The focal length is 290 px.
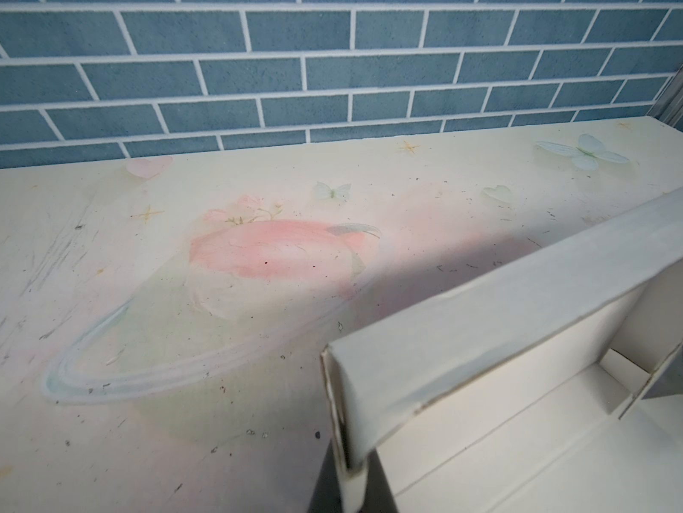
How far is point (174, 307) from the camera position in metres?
0.23

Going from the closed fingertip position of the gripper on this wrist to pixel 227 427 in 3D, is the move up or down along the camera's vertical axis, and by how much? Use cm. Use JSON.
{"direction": "down", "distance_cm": 4.2}

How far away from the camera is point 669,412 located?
17.8cm

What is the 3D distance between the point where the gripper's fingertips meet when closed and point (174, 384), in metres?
0.16

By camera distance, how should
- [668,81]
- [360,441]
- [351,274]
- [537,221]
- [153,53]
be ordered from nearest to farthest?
1. [360,441]
2. [351,274]
3. [537,221]
4. [153,53]
5. [668,81]

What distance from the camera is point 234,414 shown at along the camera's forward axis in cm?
18.0

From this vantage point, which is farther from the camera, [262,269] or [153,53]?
[153,53]

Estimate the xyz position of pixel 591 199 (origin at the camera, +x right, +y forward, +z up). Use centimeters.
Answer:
(30.2, 34.4, 6.3)

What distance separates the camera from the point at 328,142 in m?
0.46

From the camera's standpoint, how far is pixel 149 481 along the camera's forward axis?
156 mm

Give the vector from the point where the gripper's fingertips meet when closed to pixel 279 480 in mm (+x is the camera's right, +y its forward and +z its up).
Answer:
(-37, 66, -60)

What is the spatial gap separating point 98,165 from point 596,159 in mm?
664

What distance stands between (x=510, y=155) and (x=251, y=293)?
0.39m

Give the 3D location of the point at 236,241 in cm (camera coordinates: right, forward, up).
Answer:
(-10.3, 28.8, 1.2)

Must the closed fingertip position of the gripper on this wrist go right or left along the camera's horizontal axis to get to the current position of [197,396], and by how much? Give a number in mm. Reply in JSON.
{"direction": "left", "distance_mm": 97}

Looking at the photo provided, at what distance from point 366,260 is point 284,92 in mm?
270

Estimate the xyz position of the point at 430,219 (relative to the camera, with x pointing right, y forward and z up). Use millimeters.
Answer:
(97, 312, 35)

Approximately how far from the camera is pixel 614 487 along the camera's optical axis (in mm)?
150

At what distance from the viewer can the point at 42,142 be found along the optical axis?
1.287 ft

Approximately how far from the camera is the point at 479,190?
1.153 ft

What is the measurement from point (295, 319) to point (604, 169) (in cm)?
45.3

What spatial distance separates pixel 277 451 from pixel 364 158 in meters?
0.33

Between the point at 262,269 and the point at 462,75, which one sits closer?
the point at 262,269

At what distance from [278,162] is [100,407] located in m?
0.30

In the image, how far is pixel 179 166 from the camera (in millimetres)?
376

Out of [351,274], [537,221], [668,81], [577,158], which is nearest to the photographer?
[351,274]

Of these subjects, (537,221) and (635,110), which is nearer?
(537,221)
